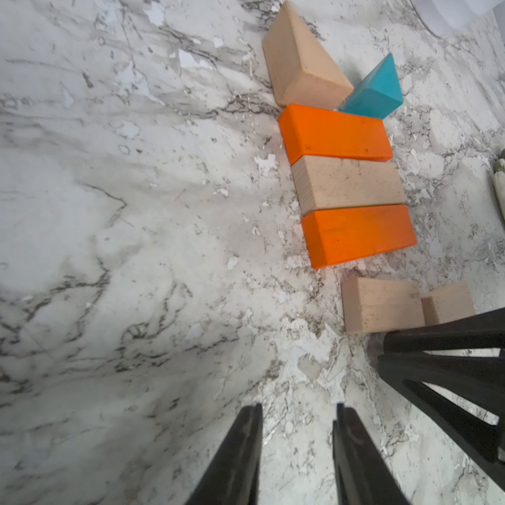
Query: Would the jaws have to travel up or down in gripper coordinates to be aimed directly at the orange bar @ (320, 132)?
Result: up
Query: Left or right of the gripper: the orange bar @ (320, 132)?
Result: right
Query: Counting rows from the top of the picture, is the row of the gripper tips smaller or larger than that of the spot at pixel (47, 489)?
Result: smaller
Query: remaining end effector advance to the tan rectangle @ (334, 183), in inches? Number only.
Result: 4.1
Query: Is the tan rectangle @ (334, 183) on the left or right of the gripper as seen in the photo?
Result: right
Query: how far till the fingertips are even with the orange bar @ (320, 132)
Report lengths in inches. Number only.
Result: 4.7
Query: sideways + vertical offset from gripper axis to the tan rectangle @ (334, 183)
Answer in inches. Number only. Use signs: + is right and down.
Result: 1.0, -1.9
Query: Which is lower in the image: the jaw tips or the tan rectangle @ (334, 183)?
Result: the jaw tips
